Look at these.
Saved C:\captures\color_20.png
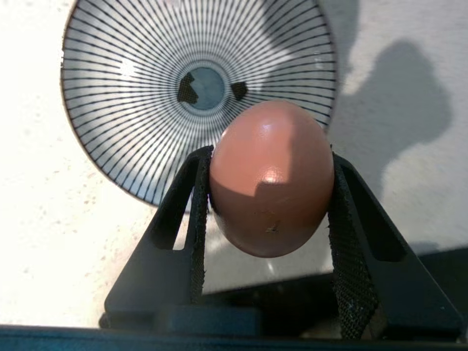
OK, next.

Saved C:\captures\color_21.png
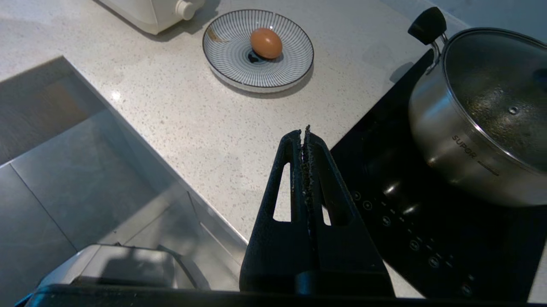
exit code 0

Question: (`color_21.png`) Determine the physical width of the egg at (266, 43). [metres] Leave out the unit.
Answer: 0.057

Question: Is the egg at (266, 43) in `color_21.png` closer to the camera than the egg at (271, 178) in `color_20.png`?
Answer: No

